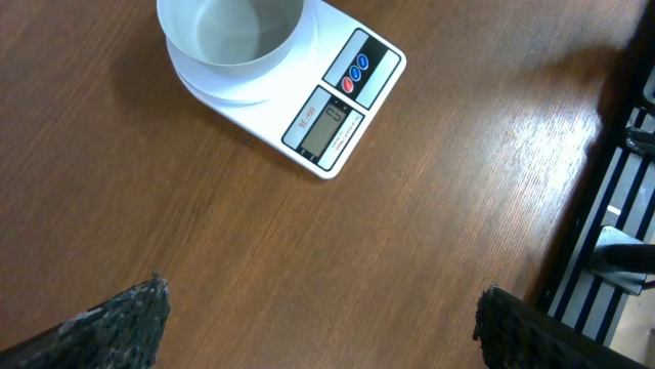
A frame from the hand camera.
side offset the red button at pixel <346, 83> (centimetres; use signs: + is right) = 1.8
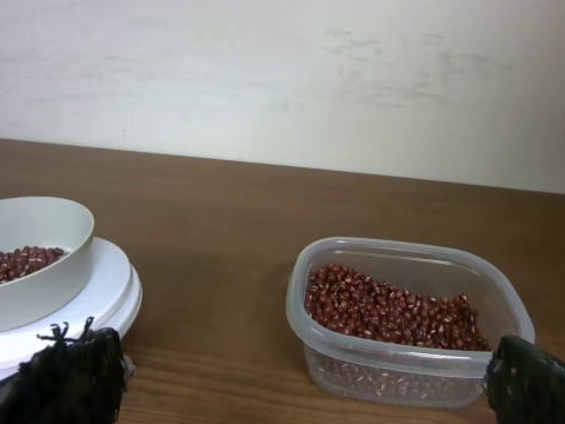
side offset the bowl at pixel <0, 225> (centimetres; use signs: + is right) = -25.4
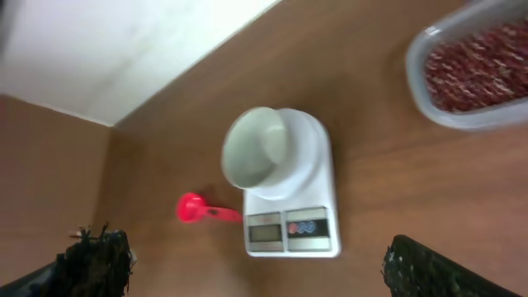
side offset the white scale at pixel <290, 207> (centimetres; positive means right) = 4.0
